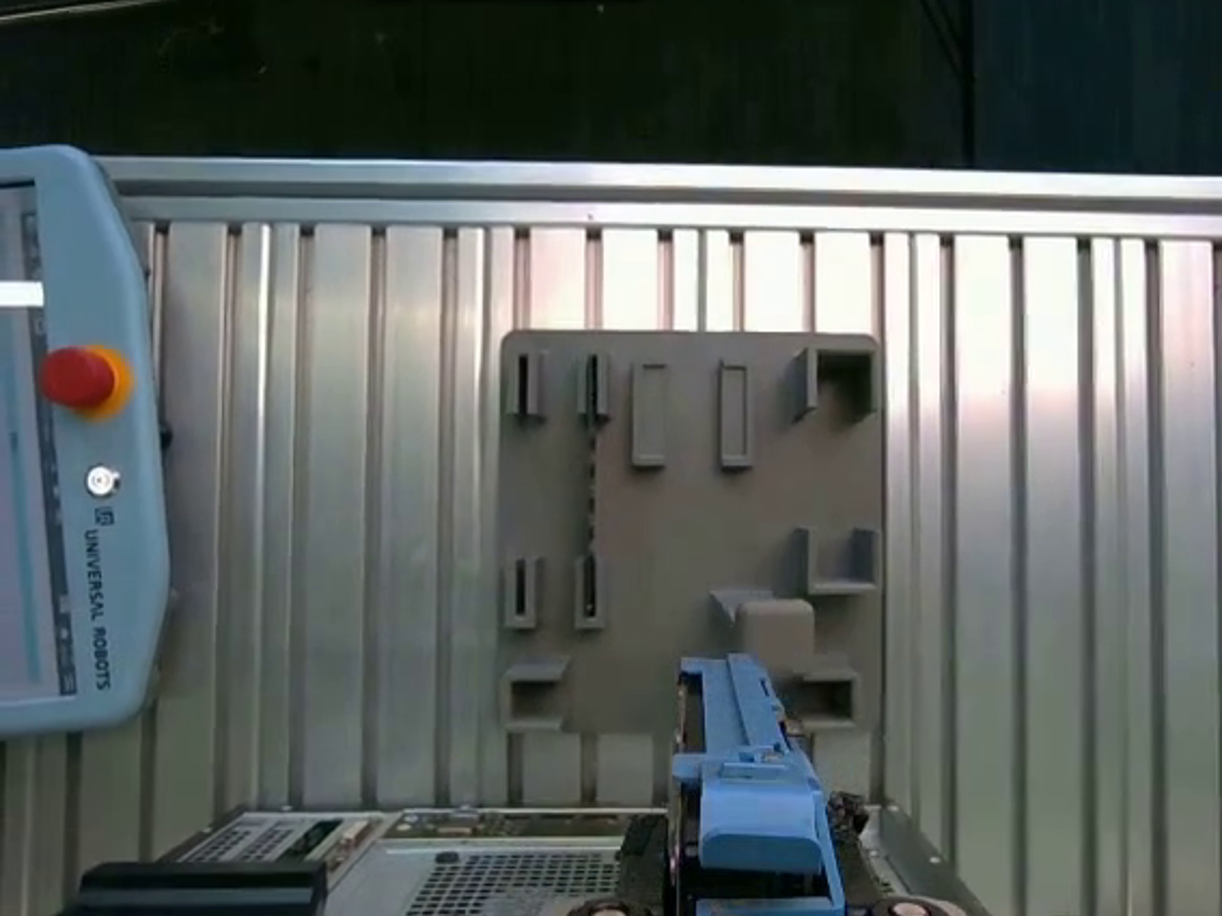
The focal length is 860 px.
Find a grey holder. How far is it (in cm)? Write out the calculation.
Position in the image: (692, 477)
Opposite edges: (501, 532), (882, 532)
Size in pixels = 882 - 501 = 381 px
Real size ≈ 20.1 cm
Distance from the camera = focal length × real size / size in pixels = 860 × 20.1 / 381 = 45.4 cm
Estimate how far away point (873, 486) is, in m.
0.469
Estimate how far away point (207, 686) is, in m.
0.457
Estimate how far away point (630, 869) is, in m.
0.129
